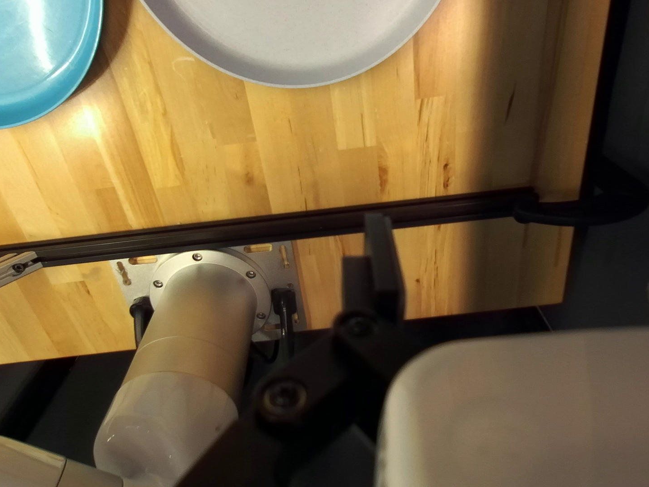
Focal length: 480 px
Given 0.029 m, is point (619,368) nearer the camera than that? no
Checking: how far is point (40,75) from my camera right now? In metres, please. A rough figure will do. roughly 0.39 m
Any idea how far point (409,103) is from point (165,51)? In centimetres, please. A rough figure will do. roughly 21 cm
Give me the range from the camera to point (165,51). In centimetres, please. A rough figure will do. roughly 39 cm
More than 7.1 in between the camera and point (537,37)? yes
